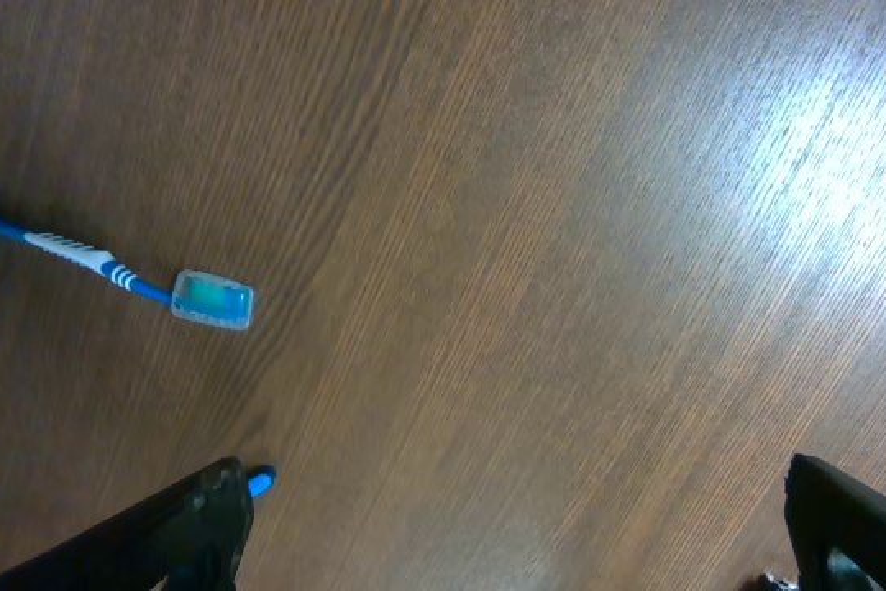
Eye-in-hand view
Operator: to reach the blue razor at (209,301) do the jaws go right? Return a boolean.
Robot: false
Operator: How far away along the pointing direction is the blue razor at (209,301) from the gripper fingertips? Round it. Write numbers in words.
Robot: seventeen centimetres
